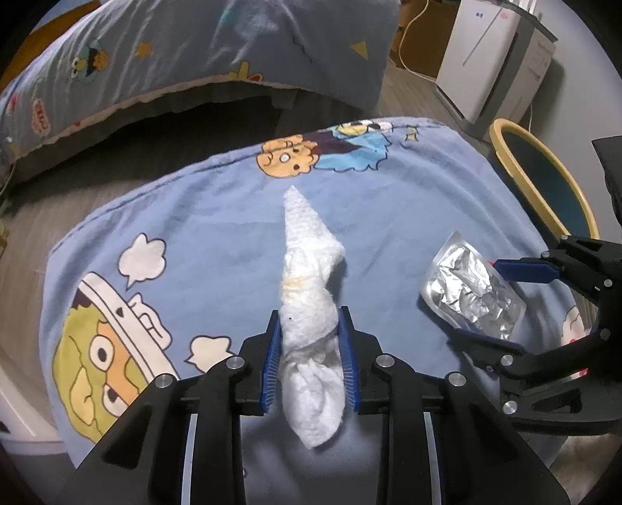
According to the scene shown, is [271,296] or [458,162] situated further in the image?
[458,162]

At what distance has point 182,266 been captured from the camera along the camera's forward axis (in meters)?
0.150

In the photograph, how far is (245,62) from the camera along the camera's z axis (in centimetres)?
30.3

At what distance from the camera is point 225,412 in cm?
5.1

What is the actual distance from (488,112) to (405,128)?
0.737 metres

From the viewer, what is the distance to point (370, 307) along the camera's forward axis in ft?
0.477

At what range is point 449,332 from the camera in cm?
13.7

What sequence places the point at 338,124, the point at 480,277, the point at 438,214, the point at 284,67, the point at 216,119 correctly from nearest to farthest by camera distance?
the point at 480,277 < the point at 438,214 < the point at 284,67 < the point at 338,124 < the point at 216,119

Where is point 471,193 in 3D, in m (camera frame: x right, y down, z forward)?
(0.154, -0.057, 0.189)

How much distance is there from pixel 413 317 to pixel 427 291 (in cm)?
1.9

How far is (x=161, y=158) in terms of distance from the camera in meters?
0.525

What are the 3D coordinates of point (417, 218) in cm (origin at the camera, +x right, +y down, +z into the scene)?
(8.4, -2.7, 17.7)

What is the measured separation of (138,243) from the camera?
0.501ft

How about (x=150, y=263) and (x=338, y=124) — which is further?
(x=338, y=124)

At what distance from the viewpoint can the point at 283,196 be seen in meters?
0.180

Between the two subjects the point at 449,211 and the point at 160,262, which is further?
the point at 449,211

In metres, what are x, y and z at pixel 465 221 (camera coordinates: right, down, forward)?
(0.133, -0.027, 0.176)

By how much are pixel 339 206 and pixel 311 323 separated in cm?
10.3

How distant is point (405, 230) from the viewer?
172 millimetres

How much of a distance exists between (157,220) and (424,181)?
228mm

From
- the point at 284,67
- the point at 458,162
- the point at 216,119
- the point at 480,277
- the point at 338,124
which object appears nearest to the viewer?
the point at 480,277

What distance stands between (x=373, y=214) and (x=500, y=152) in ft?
0.660

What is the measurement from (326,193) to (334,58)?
309mm
